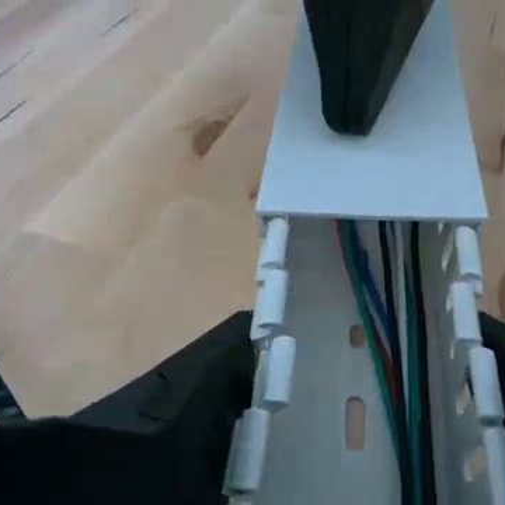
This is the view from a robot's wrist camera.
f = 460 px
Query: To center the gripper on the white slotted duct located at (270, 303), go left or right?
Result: Left
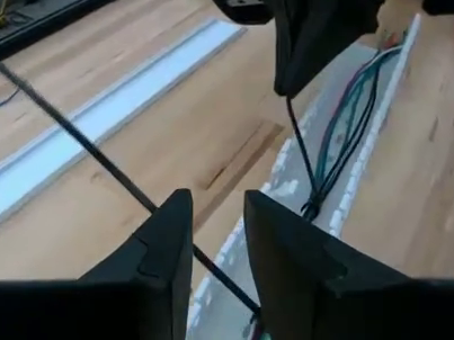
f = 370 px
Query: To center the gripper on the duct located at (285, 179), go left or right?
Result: Right
